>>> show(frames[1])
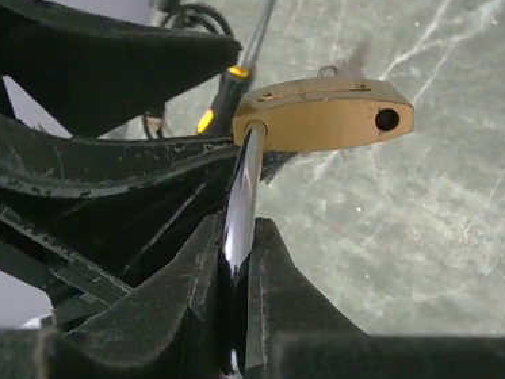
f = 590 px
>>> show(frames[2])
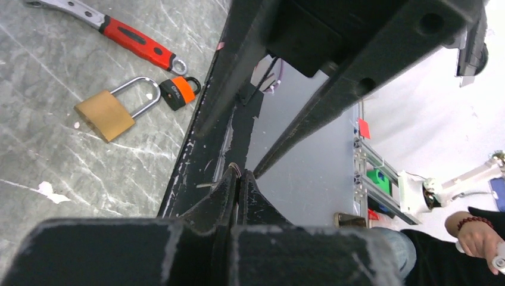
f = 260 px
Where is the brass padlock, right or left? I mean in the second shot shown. left
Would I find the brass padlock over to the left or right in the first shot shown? right
